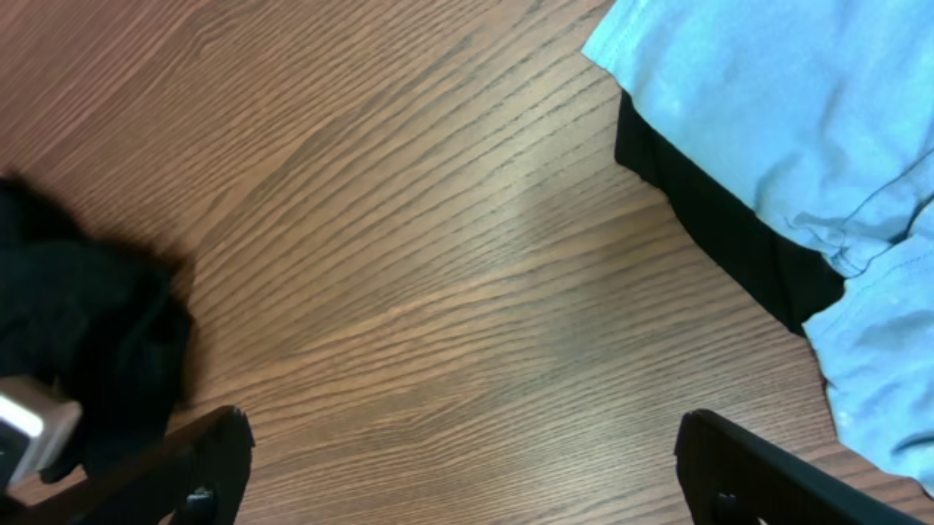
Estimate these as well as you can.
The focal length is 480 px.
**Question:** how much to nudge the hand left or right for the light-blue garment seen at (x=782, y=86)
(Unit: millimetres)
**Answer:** 136 mm to the right

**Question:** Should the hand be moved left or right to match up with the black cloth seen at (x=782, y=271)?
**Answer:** right

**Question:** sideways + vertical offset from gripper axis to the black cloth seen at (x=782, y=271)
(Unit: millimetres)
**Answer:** 155 mm to the right, then 29 mm down

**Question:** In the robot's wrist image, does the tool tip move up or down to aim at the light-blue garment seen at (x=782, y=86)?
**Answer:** up

